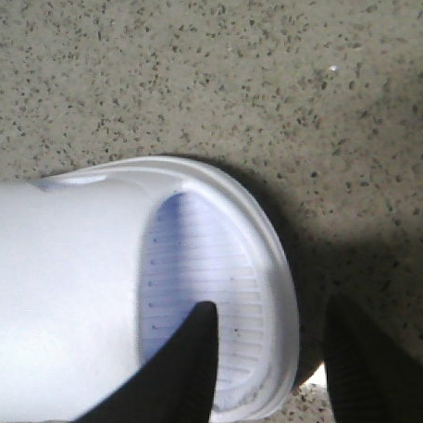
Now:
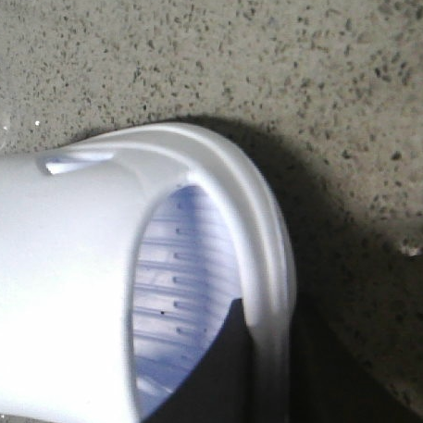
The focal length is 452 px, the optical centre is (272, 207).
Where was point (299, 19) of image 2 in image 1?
[243, 87]
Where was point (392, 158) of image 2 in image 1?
[311, 176]
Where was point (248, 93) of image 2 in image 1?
[203, 136]
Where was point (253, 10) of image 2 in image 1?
[207, 80]
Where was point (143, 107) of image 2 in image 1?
[105, 150]
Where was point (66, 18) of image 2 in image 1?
[28, 79]
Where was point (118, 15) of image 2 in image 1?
[85, 79]
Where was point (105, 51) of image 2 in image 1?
[69, 106]
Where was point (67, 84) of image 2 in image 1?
[23, 134]
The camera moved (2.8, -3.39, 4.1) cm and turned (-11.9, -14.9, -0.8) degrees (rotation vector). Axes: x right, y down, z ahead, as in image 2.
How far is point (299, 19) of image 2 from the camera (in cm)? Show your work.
Match in image 1: (243, 87)
Lens distortion: small
With the camera's turn undone = (243, 87) rotated by (11.9, 14.9, 0.8) degrees = (367, -25)
Disparity in x = 367 − 299 = 68 px
Pixels from centre = 367 − 272 = 95 px
Depth = (focal length × move right − pixels from centre × move ahead) / disparity = (452 × 2.8 − 95 × 4.1) / 68 = (1265.6 − 389.5) / 68 = 876.1 / 68 = 12.9 cm
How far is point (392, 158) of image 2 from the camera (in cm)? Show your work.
Match in image 1: (311, 176)
Lens distortion: small
With the camera's turn undone = (311, 176) rotated by (11.9, 14.9, 0.8) degrees = (441, 75)
Disparity in y = 75 − 158 = -83 px
Pixels from centre = 75 − 207 = -132 px
Depth = (focal length × move down − pixels from centre × move ahead) / disparity = (452 × (-3.39) − (-132) × 4.1) / (-83) = (-1532.28 − (-541.2)) / (-83) = -991.08 / (-83) = 11.9 cm
